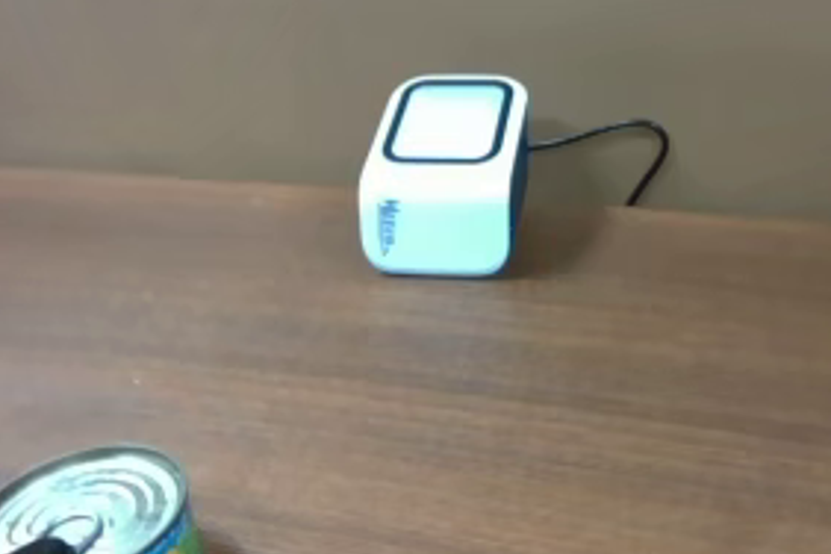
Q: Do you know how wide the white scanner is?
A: ~9.6 cm
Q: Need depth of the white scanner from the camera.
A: ~54.8 cm
